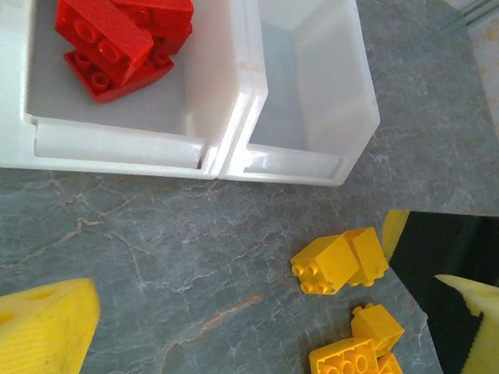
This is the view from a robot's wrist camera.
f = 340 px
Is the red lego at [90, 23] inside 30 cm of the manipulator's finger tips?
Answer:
Yes.
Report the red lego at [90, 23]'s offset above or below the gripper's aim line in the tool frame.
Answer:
Up by 6.6 cm.
